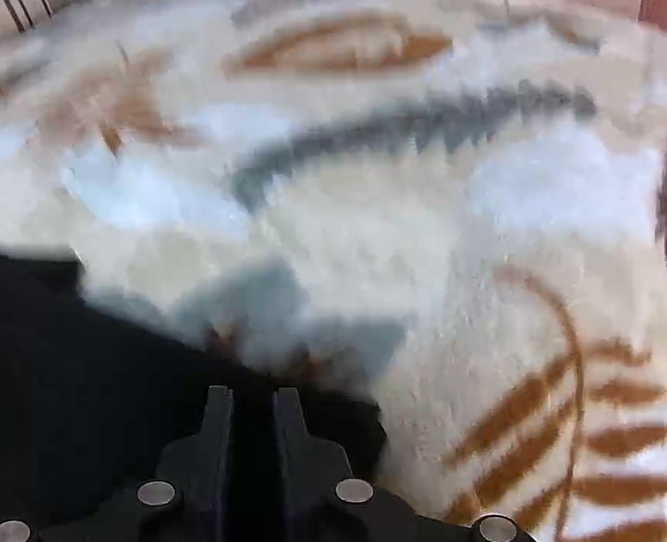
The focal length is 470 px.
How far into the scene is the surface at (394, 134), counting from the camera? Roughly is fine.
Roughly 246 mm.

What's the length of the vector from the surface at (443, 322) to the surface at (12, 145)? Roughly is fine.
Roughly 295 mm.

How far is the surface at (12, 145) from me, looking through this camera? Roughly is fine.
263 mm or so.

